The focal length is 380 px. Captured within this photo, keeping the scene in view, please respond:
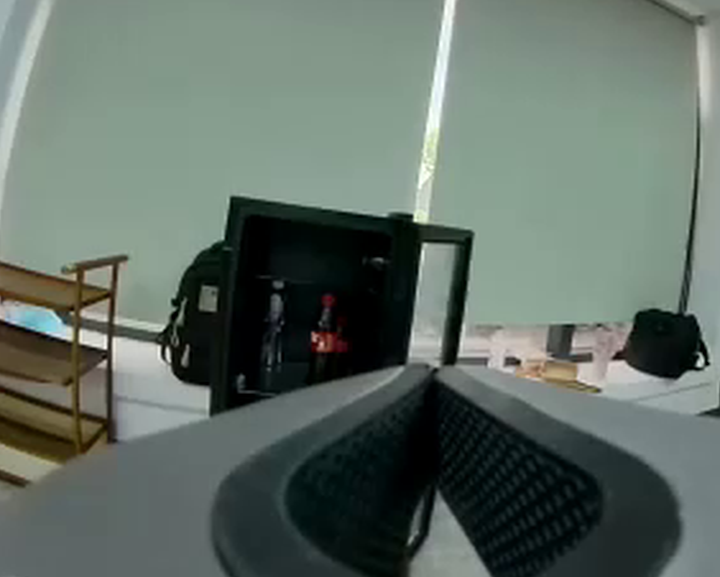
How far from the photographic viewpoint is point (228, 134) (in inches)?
55.90

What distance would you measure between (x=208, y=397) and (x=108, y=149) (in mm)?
1008

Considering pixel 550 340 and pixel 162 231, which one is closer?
pixel 162 231

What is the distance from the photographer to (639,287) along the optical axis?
1854 millimetres

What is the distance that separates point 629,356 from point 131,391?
7.454 ft

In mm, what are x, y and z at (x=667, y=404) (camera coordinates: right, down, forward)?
(1603, 733, 1730)

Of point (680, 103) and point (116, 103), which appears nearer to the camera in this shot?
point (116, 103)

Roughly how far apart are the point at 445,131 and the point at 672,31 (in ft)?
5.911

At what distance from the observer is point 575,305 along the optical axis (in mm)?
1798

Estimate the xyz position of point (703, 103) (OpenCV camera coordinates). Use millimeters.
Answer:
(2178, -1068, 1650)

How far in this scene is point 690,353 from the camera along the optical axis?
1618mm

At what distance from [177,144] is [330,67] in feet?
2.253

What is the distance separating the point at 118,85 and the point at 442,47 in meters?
1.386

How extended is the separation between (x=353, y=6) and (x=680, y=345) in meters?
2.304

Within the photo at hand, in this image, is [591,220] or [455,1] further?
[591,220]

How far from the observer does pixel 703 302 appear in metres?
1.830

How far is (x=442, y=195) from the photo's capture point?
1581mm

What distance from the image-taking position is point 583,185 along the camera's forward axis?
1661mm

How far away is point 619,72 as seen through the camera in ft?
5.107

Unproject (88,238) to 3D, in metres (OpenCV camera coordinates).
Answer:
(-1.096, -0.144, 1.440)

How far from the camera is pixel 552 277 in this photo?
174.2 centimetres
